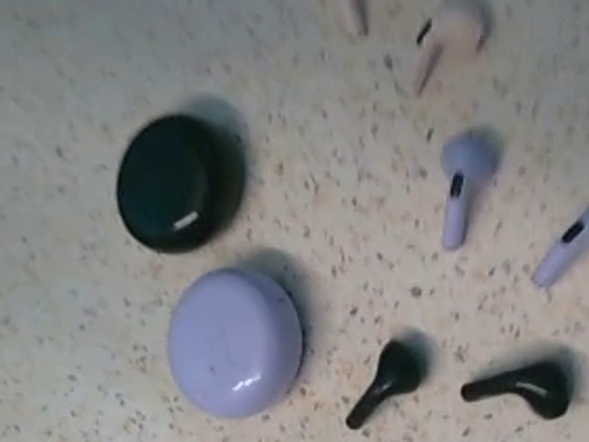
How far back from the lens is the point at column 19, row 93?
A) 160 millimeters B) 377 millimeters C) 245 millimeters D) 104 millimeters
Answer:
B
How far off is the point at column 552, row 164 from whoever took this picture?
A) 113 millimeters B) 56 millimeters C) 228 millimeters
Answer:
C
What's the depth of the point at column 579, row 300 in this frame?
A) 382 millimeters B) 124 millimeters C) 217 millimeters
Answer:
C
Give the depth of the point at column 116, row 137 relative to the camera.
A) 2448 millimeters B) 652 millimeters C) 1263 millimeters D) 336 millimeters
Answer:
D
What's the distance from my viewpoint to the point at column 395, row 294?
A) 252 millimeters B) 179 millimeters
Answer:
A
